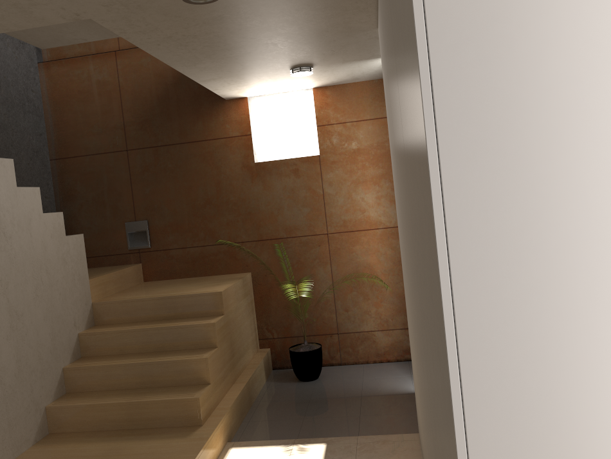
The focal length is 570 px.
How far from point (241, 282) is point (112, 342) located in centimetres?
119

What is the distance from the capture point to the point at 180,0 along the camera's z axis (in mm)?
2618

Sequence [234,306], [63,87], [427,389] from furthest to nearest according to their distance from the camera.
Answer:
[63,87] → [234,306] → [427,389]

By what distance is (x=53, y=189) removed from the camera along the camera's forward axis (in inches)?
215

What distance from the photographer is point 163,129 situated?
5.29 m

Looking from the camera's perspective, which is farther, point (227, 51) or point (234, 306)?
point (234, 306)

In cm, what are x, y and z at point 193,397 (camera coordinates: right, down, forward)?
(-70, 106, 359)

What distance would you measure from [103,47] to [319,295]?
3131 mm

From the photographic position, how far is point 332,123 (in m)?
5.10

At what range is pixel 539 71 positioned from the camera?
1.07 metres

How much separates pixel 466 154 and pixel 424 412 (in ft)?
5.28

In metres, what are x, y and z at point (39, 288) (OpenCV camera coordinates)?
(-1.77, 0.39, 3.78)

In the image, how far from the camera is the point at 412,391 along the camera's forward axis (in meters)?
4.40

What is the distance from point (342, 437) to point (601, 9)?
3110 mm

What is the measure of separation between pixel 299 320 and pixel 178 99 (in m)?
2.31

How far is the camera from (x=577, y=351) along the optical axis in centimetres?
110

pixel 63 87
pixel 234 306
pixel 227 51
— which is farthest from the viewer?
pixel 63 87

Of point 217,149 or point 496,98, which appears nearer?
point 496,98

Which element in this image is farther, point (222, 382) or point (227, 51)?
point (222, 382)

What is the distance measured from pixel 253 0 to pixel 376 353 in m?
3.43

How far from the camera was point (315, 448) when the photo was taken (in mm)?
3509

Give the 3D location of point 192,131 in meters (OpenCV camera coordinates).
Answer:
(-1.05, -0.91, 5.26)

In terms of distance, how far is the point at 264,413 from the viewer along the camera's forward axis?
425cm
